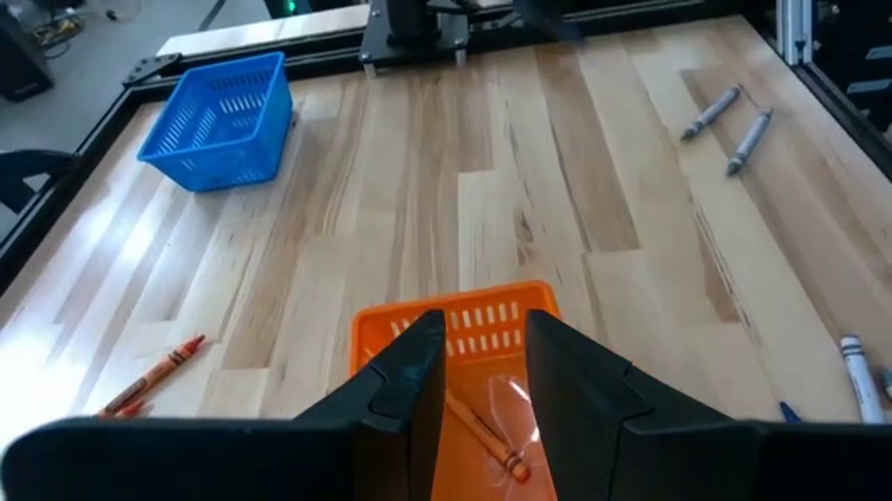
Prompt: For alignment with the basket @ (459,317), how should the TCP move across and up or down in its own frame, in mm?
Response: Shift 5 mm left and 69 mm down.

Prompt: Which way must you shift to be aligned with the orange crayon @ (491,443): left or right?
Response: Right, judging by the image.

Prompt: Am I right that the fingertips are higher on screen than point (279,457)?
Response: Yes.

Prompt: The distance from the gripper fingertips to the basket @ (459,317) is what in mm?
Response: About 154 mm.

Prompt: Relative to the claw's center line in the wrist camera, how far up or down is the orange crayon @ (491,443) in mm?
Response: Offset is 131 mm down.

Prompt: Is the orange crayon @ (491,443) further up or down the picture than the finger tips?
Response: In the picture, the orange crayon @ (491,443) appears further down.

